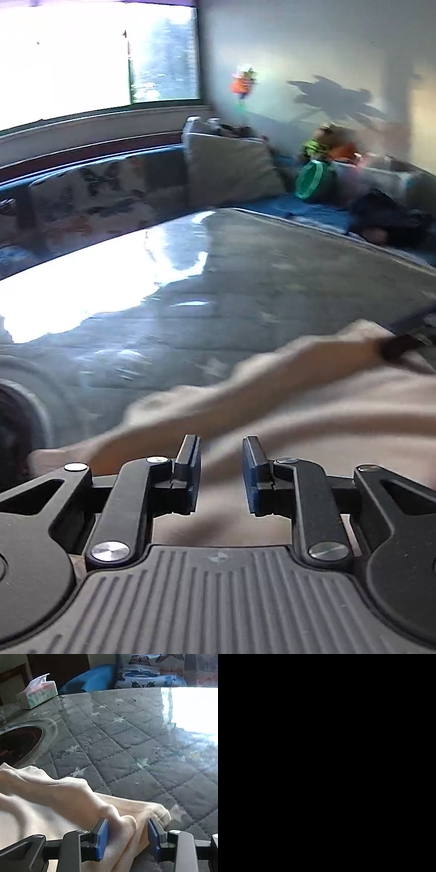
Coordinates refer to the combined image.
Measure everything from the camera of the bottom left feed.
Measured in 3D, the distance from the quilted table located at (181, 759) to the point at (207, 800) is 0.081 metres.
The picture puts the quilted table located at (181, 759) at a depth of 0.265 metres.
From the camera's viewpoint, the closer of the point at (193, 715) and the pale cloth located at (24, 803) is the pale cloth located at (24, 803).
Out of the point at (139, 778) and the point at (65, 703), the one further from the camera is the point at (65, 703).
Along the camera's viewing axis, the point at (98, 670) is 1.646 metres out.
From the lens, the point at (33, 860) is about 0.066 metres away.
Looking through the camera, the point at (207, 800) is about 0.198 metres away.
